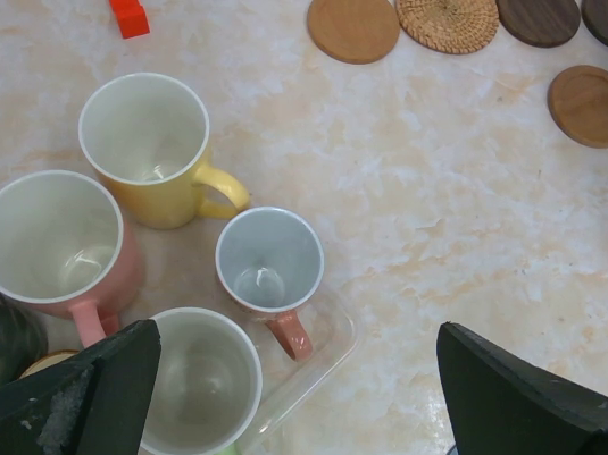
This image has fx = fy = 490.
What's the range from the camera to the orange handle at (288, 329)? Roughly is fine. 31 centimeters
